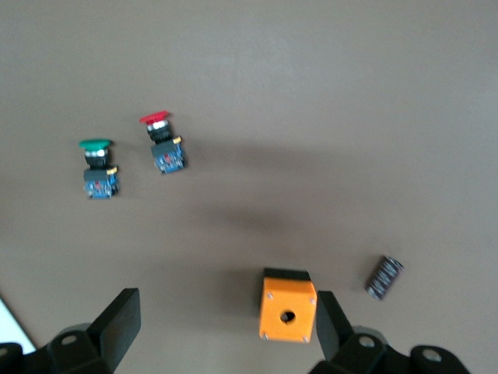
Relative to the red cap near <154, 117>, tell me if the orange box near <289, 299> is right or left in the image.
right
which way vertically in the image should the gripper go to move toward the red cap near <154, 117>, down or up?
up
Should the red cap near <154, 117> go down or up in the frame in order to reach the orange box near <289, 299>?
down
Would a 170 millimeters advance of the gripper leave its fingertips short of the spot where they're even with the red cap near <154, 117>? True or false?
True
